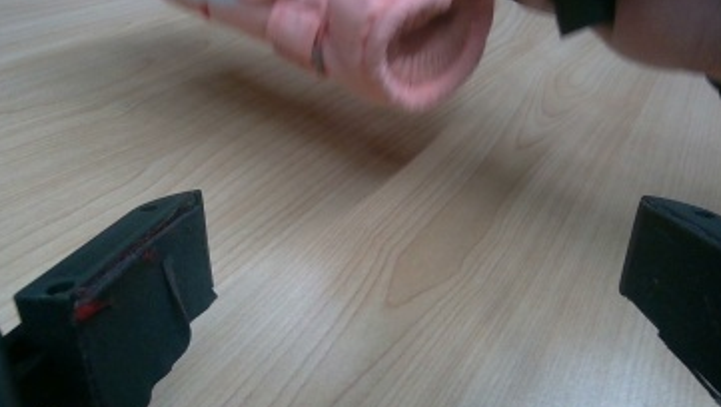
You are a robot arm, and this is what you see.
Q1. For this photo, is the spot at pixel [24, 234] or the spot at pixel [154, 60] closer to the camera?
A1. the spot at pixel [24, 234]

